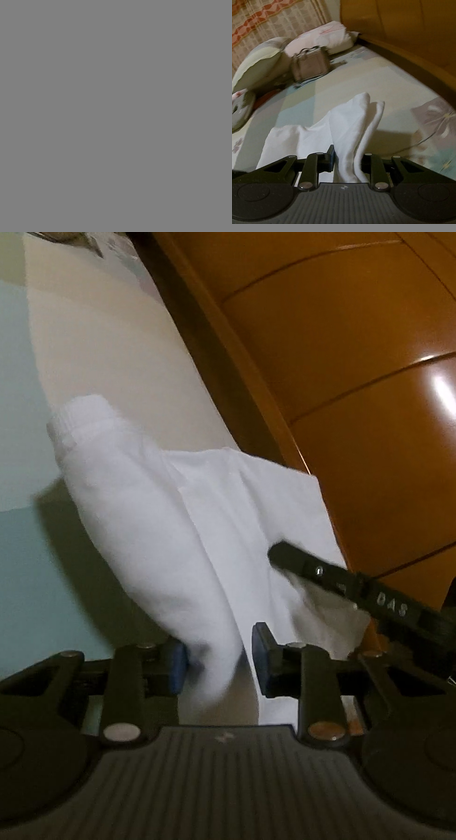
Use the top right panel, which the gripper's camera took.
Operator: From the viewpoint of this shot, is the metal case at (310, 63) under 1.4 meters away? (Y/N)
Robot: Y
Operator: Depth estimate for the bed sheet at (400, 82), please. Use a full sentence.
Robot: The z-distance from the camera to the bed sheet at (400, 82) is 32.9 centimeters.
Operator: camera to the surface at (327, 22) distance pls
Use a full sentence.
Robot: The surface at (327, 22) appears at a camera distance of 182.9 centimeters.
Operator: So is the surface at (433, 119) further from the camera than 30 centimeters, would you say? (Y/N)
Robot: N
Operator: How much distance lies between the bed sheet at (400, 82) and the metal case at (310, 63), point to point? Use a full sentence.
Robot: Measured point to point, the bed sheet at (400, 82) and the metal case at (310, 63) are 41.4 centimeters apart.
